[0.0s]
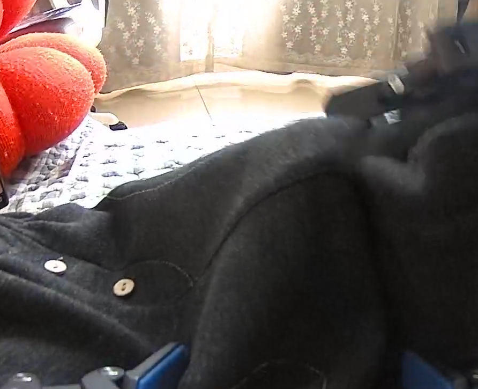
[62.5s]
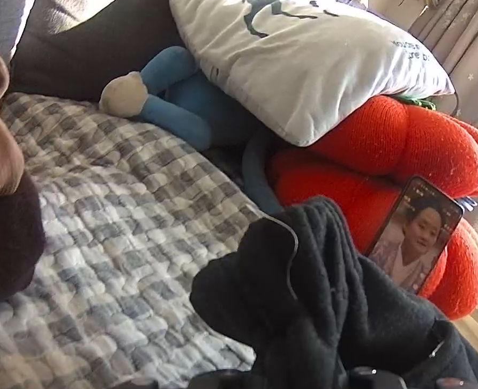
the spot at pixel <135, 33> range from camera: 498 millimetres
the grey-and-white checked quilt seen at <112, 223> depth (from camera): 325 millimetres
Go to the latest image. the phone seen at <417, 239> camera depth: 397 millimetres
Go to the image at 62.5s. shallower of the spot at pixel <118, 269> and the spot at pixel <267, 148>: the spot at pixel <118, 269>
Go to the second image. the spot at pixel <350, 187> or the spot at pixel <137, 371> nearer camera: the spot at pixel <137, 371>
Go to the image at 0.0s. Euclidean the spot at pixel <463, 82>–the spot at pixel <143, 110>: 1699 millimetres
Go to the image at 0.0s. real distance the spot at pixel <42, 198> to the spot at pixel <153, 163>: 113 millimetres
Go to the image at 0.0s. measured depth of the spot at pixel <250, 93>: 1899 millimetres
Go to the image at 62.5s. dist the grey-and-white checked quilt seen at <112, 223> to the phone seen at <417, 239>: 305 millimetres
